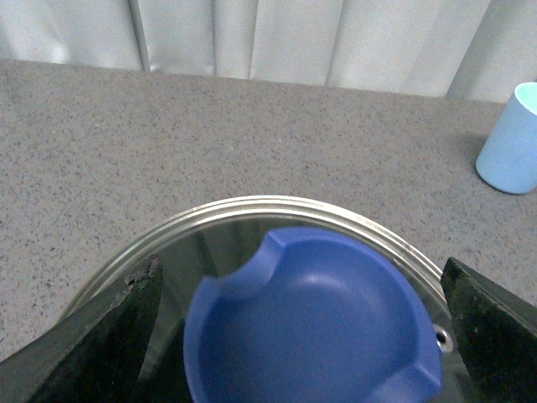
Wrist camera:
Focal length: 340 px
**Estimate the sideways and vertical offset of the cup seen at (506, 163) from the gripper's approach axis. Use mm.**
right: 212 mm and down: 52 mm

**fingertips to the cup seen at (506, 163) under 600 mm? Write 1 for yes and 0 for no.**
1

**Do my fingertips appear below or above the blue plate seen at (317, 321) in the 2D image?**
above

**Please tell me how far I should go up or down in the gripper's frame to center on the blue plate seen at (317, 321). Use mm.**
down: 2 mm

